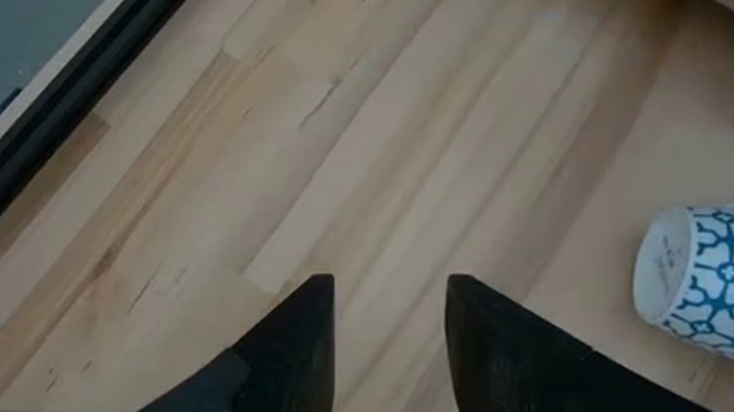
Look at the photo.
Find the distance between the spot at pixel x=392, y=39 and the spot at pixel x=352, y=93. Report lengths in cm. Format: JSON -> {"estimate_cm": 4.5}
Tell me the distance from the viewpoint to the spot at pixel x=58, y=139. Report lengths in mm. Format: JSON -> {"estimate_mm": 342}
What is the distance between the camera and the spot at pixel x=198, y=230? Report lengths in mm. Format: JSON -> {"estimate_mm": 341}
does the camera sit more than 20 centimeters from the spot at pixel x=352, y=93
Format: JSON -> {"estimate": true}
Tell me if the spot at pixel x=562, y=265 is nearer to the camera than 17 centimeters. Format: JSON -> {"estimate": false}
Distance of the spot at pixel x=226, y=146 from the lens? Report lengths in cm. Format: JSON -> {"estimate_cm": 35.3}
